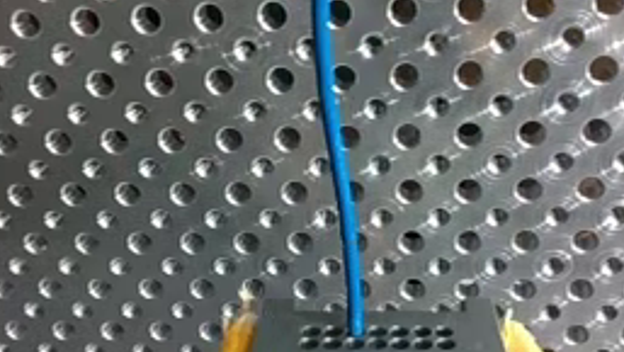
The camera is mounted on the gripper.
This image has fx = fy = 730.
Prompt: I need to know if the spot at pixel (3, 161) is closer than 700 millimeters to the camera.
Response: yep

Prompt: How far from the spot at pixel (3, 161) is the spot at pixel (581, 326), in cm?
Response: 21.7

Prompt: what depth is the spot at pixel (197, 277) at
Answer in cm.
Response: 27.7

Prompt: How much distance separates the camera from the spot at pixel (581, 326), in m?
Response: 0.263

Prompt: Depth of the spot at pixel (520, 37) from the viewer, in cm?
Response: 22.2

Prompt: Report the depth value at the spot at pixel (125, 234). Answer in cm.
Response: 27.4

